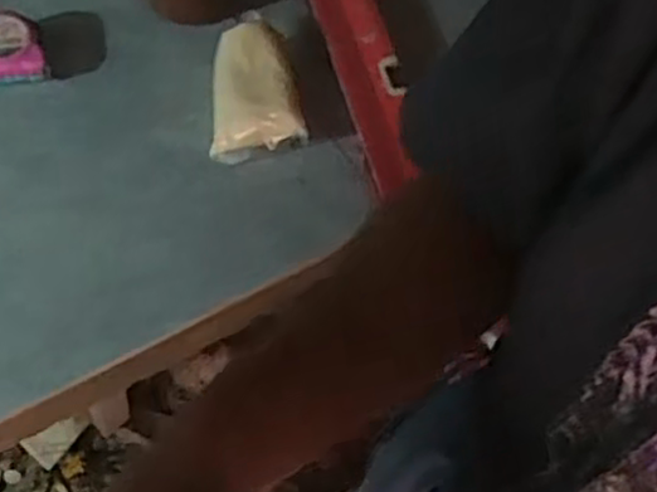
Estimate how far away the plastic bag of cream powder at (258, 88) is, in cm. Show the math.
Endpoints: (251, 13), (251, 157)
True size ≈ 12.7 cm
Size in the image = 157 − 13 = 144 px
Focal length ≈ 890 px
Distance from the camera = focal length × true size ÷ size in the image = 890 × 12.7 ÷ 144 = 78.5 cm
